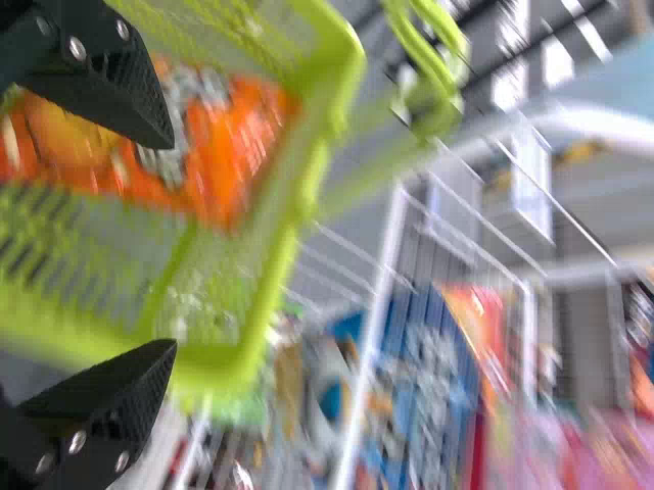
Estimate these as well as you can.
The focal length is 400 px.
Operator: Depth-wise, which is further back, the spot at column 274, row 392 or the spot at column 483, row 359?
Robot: the spot at column 274, row 392
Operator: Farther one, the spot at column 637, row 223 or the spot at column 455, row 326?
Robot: the spot at column 637, row 223
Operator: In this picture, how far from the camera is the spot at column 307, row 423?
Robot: 19.1 inches
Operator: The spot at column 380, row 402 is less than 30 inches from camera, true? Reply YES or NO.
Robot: YES
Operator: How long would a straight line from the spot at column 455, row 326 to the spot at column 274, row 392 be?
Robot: 10.2 inches
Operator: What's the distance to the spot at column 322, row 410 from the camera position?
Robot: 18.8 inches
